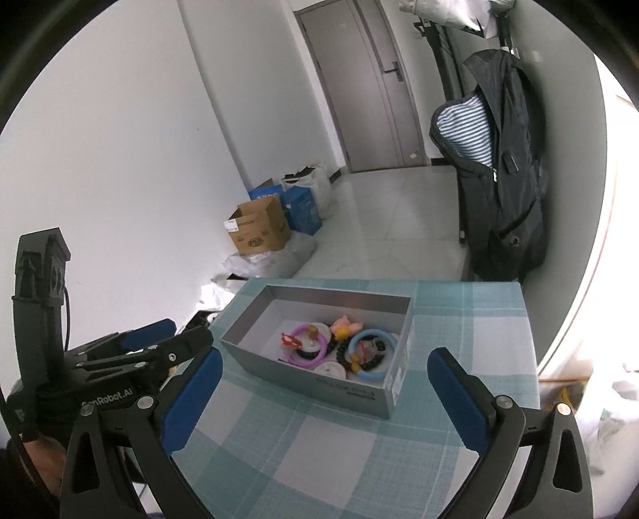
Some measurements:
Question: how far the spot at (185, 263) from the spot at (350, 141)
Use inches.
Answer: A straight line from the spot at (185, 263) to the spot at (350, 141) would be 80.6 inches long.

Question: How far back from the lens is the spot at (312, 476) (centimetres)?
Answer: From where the picture was taken, the spot at (312, 476) is about 16.0 centimetres away.

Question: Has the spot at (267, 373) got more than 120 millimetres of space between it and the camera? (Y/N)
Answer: Y

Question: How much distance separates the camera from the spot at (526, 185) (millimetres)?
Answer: The depth of the spot at (526, 185) is 288 millimetres.

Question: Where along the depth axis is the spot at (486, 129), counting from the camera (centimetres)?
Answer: Looking through the camera, the spot at (486, 129) is about 30.7 centimetres away.

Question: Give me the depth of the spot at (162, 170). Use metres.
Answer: Relative to the camera, the spot at (162, 170) sits at a depth of 0.860 metres.

